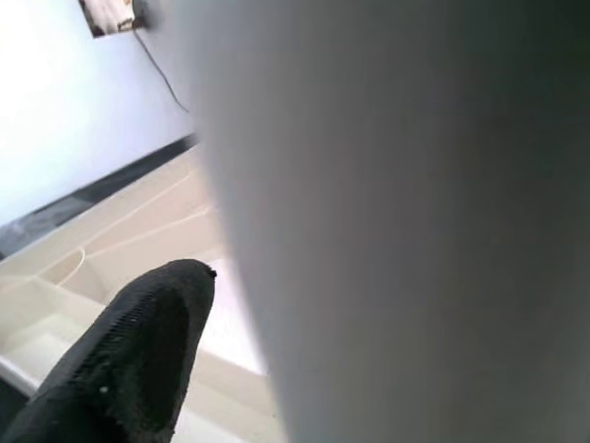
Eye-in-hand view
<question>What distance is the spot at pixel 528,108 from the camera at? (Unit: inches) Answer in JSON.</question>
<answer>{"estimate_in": 2}</answer>
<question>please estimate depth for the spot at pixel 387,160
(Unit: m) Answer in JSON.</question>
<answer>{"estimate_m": 0.07}</answer>
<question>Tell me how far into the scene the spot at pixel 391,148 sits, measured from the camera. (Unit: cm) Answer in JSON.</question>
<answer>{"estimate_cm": 7}</answer>
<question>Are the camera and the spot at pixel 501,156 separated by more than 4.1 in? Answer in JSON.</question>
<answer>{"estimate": false}</answer>
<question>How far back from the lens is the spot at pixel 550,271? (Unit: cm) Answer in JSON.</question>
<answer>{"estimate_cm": 6}</answer>
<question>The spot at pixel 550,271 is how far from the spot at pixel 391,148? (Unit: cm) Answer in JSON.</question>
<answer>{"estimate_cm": 3}</answer>
